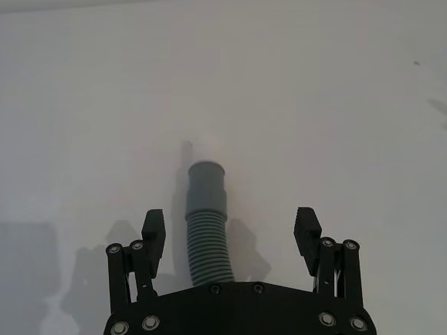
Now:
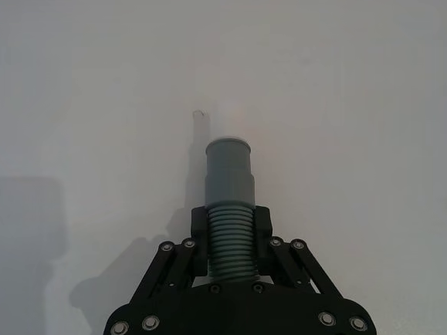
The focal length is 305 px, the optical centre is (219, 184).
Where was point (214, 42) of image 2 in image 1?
[202, 89]
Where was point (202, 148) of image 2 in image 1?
[186, 170]
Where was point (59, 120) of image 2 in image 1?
[74, 147]
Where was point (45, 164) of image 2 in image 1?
[60, 181]
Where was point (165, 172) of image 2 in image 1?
[157, 190]
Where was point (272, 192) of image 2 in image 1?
[244, 208]
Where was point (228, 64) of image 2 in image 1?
[213, 106]
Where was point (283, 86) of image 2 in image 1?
[258, 123]
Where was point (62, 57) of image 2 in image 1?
[80, 100]
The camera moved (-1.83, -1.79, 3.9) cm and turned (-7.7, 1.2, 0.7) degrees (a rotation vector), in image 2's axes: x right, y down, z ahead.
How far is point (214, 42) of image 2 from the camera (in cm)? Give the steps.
Same point in image 1: (202, 89)
Lens distortion: small
Without the rotation = (202, 89) rotated by (7.7, -1.2, -0.7) degrees = (193, 42)
Shift in x = 193 - 214 = -21 px
Pixels from centre = 193 - 219 = -26 px
Depth = (focal length · move right - pixels from centre · move ahead) / shift = (305 · (-1.83) - (-26) · 3.9) / (-21) = (-558.15 - (-101.4)) / (-21) = -456.75 / (-21) = 21.8 cm
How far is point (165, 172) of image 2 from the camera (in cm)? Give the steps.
Same point in image 1: (157, 190)
Lens distortion: small
Without the rotation = (157, 190) rotated by (7.7, -1.2, -0.7) degrees = (150, 150)
Shift in y = 150 - 172 = -22 px
Pixels from centre = 150 - 184 = -34 px
Depth = (focal length · move down - pixels from centre · move ahead) / shift = (305 · (-1.79) - (-34) · 3.9) / (-22) = (-545.95 - (-132.6)) / (-22) = -413.35 / (-22) = 18.8 cm
